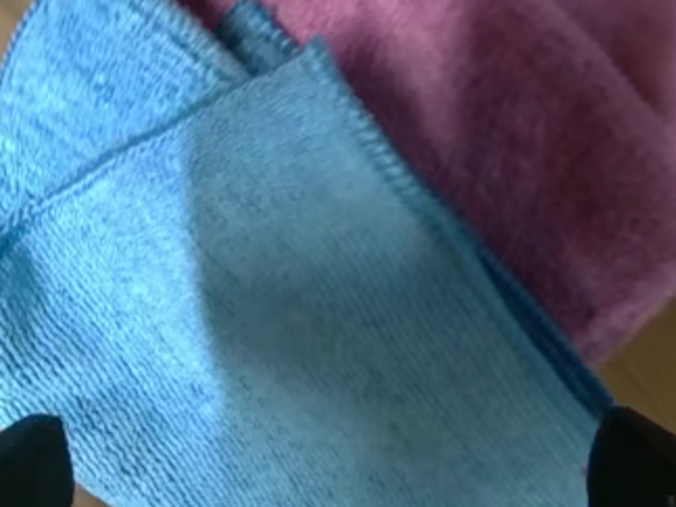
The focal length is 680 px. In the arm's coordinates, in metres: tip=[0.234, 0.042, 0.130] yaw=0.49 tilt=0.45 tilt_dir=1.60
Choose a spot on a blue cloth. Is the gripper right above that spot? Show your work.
Blue cloth: at (184, 276)
Spot straight below the gripper: (253, 334)
Error right in the image: about -0.016 m
Error up in the image: about 0.014 m
Image right, in the arm's axes = (cos(yaw), sin(yaw)) = (cos(0.49), sin(0.49)) = (0.882, 0.471)
Image up, in the arm's axes = (-sin(yaw), cos(yaw)) = (-0.471, 0.882)
Move = error right * image right + error up * image up = -0.016 * (0.882, 0.471) + 0.014 * (-0.471, 0.882) = (-0.021, 0.005) m
Target = tip + move = (0.234, 0.042) + (-0.021, 0.005) = (0.213, 0.047) m
Length of the move = sqrt((-0.021)^2 + 0.005^2) = 0.022 m
Lined up (within 0.02 m)? 0.022 >= 0.02, so no
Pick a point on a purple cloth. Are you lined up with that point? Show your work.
Purple cloth: at (570, 69)
Spot straight below the gripper: (253, 334)
Error right in the image: about 0.083 m
Error up in the image: about 0.066 m
Image right, in the arm's axes = (cos(yaw), sin(yaw)) = (cos(0.49), sin(0.49)) = (0.882, 0.471)
Image up, in the arm's axes = (-sin(yaw), cos(yaw)) = (-0.471, 0.882)
Move = error right * image right + error up * image up = 0.083 * (0.882, 0.471) + 0.066 * (-0.471, 0.882) = (0.042, 0.097) m
Target = tip + move = (0.234, 0.042) + (0.042, 0.097) = (0.276, 0.139) m
Length of the move = sqrt(0.042^2 + 0.097^2) = 0.106 m
Lined up (within 0.02 m)? 0.106 >= 0.02, so no
